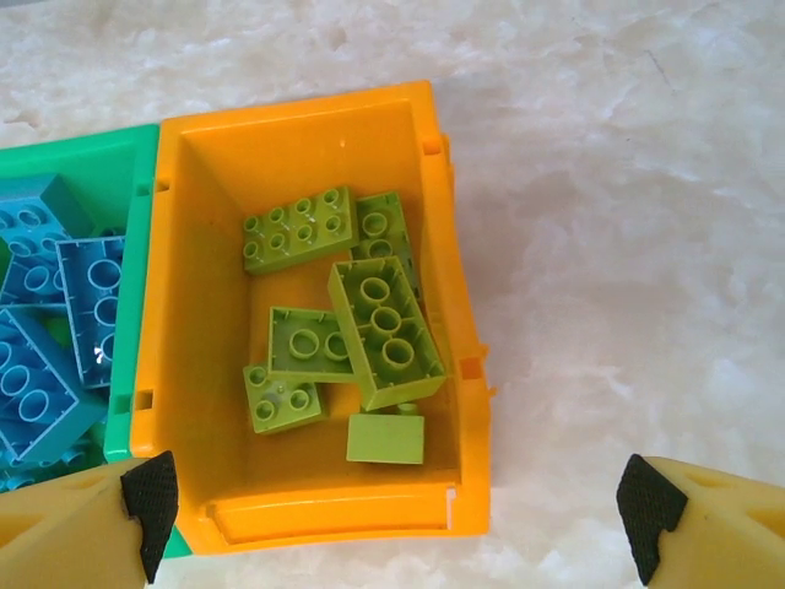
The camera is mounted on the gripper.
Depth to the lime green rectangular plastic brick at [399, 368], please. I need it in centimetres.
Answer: Depth: 19.7 cm.
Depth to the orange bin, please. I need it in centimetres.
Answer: Depth: 19.4 cm.
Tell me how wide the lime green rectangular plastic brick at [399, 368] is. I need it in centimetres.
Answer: About 3.5 cm, judging by the image.
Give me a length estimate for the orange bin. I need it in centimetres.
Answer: Roughly 18.0 cm.
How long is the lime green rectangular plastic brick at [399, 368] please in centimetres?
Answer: close to 6.5 cm
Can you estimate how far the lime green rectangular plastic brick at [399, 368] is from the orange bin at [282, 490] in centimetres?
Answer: That's roughly 6.8 cm.
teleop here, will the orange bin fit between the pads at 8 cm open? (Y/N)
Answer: N.
